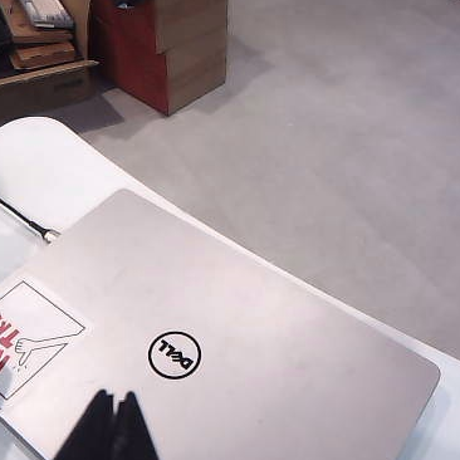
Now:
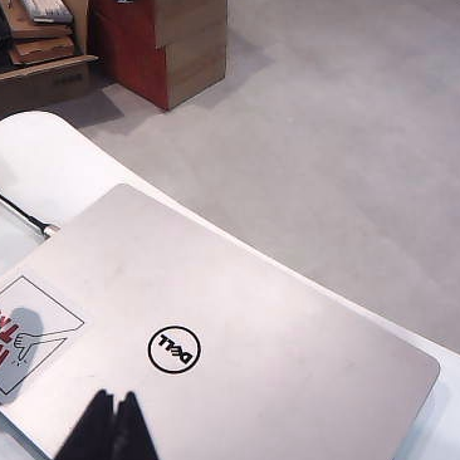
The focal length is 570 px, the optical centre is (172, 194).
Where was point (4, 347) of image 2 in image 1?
[5, 352]
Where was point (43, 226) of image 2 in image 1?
[44, 232]
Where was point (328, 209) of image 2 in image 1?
[328, 214]
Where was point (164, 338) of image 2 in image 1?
[164, 344]
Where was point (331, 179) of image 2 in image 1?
[331, 184]
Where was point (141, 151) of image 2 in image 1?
[141, 156]
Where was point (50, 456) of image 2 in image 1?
out of view
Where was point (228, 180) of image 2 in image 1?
[228, 185]
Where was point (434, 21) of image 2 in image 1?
[434, 27]
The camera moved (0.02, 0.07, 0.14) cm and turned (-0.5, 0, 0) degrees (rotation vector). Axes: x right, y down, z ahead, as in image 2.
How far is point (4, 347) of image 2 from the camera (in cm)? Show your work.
Same point in image 1: (5, 352)
Lens distortion: small
With the camera's turn undone = (5, 352) rotated by (0.5, 0, 0) degrees = (5, 347)
Shift in x = 5 - 4 = 1 px, too small to triangulate
Depth ≈ 44.2 cm
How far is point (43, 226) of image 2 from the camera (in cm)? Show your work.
Same point in image 1: (44, 232)
Lens distortion: small
With the camera's turn undone = (44, 232) rotated by (0.5, 0, 0) degrees = (44, 227)
Shift in x = 44 - 43 = 1 px, too small to triangulate
Depth ≈ 54.2 cm
